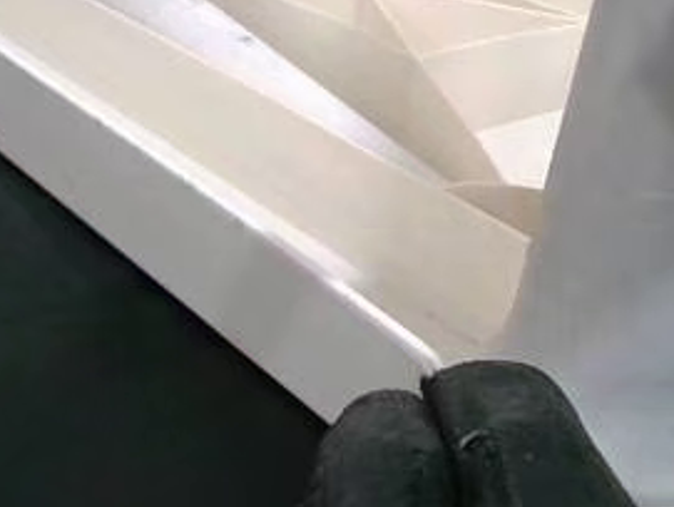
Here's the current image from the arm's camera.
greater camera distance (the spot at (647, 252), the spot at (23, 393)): spot at (23, 393)
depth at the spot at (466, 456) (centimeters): 7.5
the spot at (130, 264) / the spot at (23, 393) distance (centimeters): 5.1
